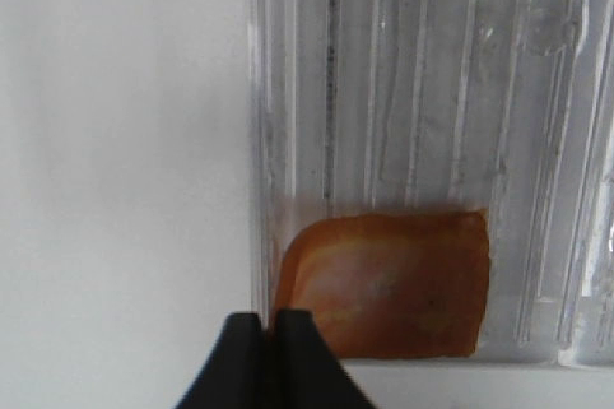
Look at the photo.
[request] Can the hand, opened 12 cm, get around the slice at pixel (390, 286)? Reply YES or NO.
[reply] YES
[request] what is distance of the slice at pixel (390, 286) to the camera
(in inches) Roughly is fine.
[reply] 7
